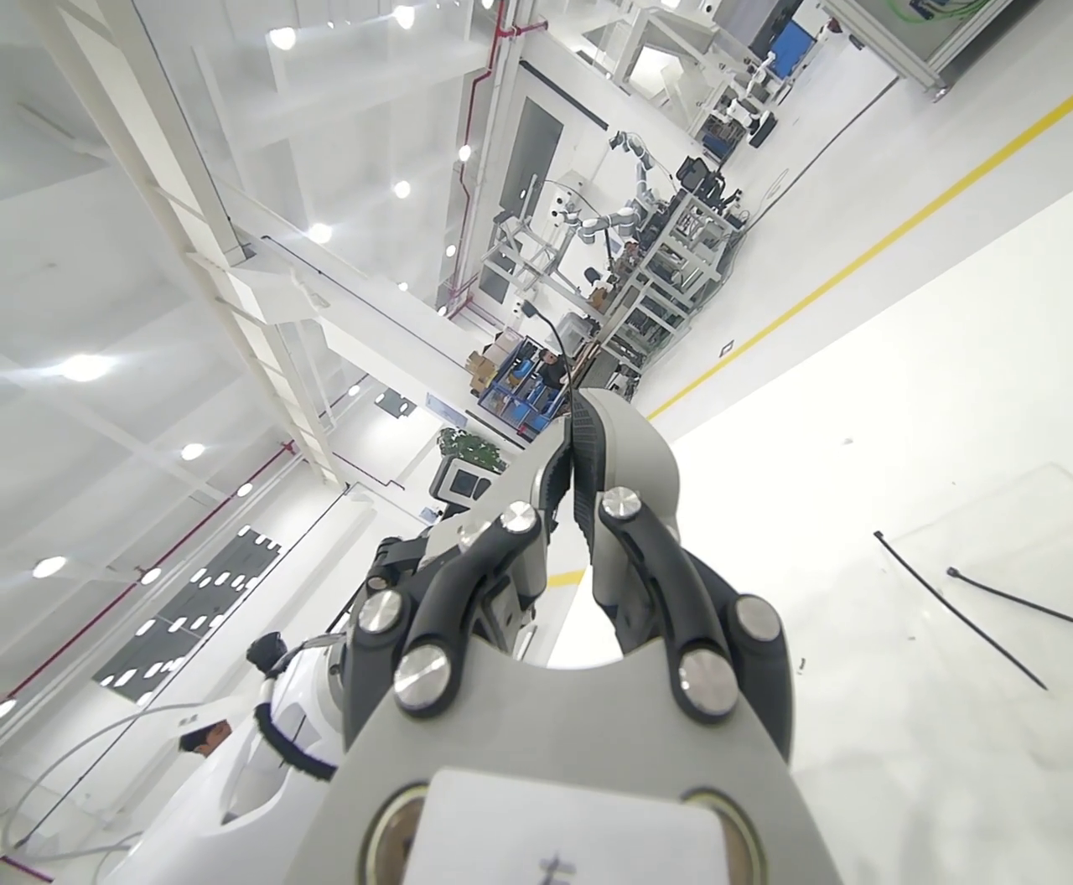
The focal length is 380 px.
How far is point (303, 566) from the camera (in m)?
5.88
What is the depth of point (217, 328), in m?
4.38
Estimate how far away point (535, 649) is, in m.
2.54
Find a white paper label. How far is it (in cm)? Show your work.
Location: (486, 828)
Edge pixels: (419, 827), (720, 827)
Size in pixels = 720 - 419 = 301 px
Actual size ≈ 3.8 cm
Depth = focal length * actual size / size in pixels = 380 * 3.8 / 301 = 4.8 cm
